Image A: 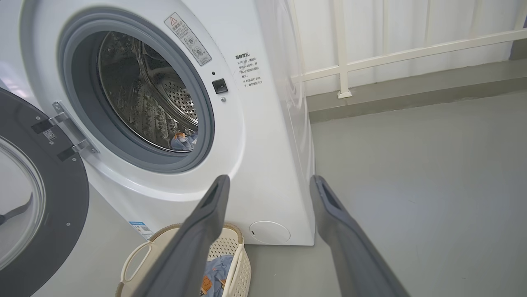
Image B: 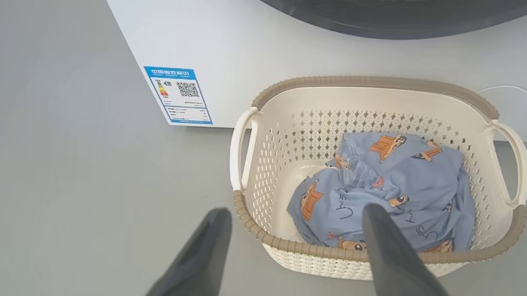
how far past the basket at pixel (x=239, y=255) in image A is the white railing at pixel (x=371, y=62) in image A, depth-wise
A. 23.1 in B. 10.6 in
A
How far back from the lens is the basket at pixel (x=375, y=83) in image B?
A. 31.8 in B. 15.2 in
B
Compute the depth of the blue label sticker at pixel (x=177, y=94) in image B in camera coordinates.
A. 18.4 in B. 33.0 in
A
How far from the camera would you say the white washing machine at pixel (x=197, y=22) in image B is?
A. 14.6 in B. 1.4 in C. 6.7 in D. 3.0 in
A
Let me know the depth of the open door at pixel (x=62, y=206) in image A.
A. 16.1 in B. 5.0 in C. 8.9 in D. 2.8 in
A
